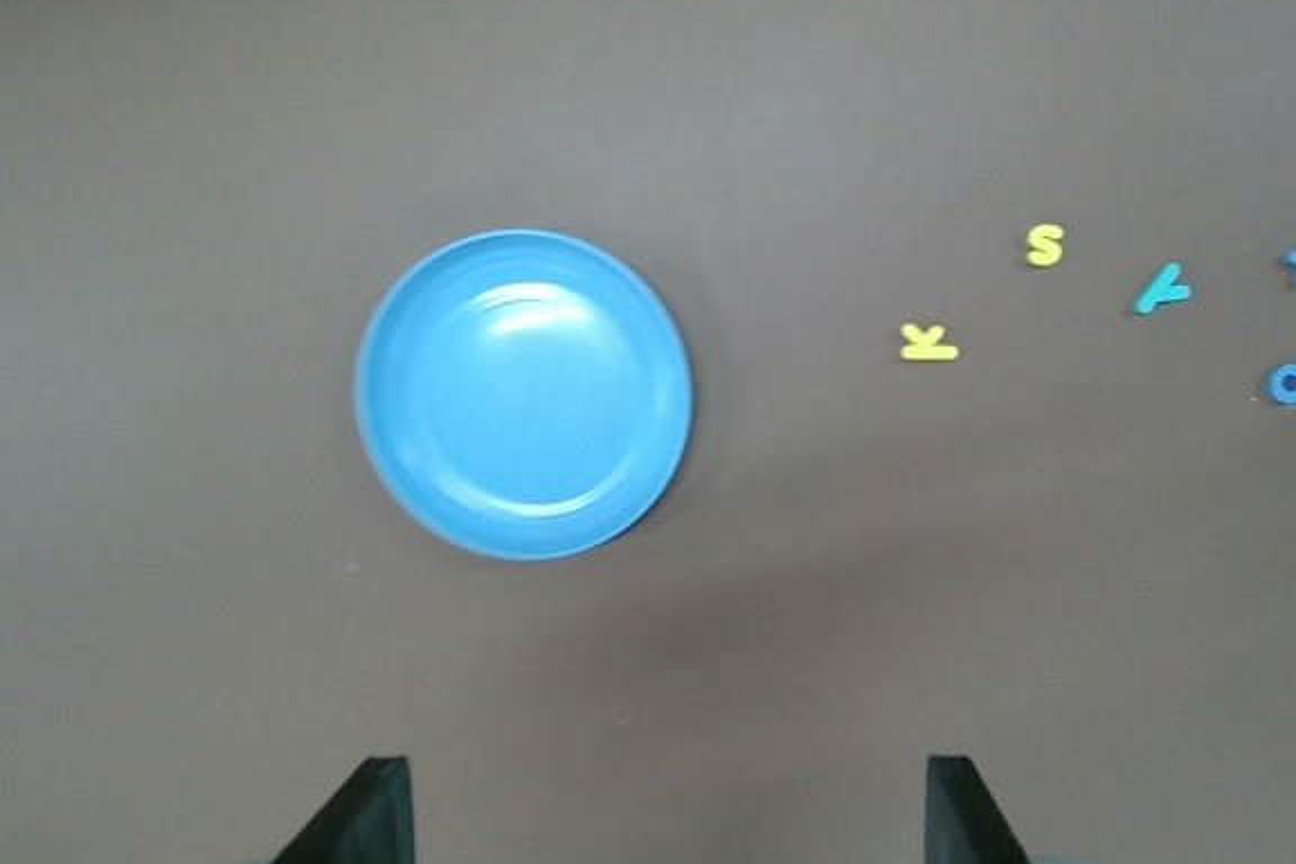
i wonder if the blue plate is wider than 0.4 m
(A) No
(B) Yes
(A) No
How much distance separates the camera from the blue plate?
(A) 0.533 m
(B) 0.860 m
(C) 1.390 m
(D) 2.245 m
(A) 0.533 m
